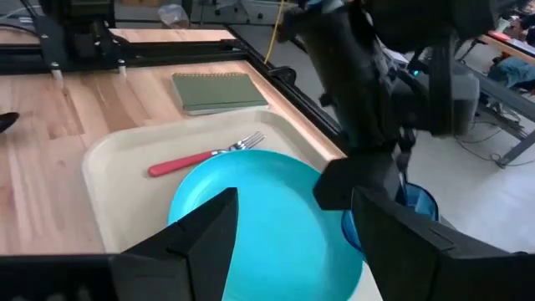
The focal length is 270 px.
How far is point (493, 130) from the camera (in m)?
2.965
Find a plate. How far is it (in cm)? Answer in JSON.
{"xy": [296, 262], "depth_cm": 34.0}
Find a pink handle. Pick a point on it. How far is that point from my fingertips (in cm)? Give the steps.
Where the fingertips would meet: pixel (299, 197), depth ~ 10.9 cm
Pink handle: pixel (170, 166), depth ~ 39.2 cm
Forward = object depth - fingertip depth = 39.2 - 10.9 = 28.3 cm
Right of the fingertips ~ -16.0 cm
Down from the fingertips ~ 0.3 cm
Distance = sqrt(forward**2 + right**2 + down**2) = sqrt(28.3**2 + (-16.0)**2 + 0.3**2) = 32.5 cm
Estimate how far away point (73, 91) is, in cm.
46.2
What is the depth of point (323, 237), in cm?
37.4
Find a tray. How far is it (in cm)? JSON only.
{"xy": [130, 196], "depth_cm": 34.9}
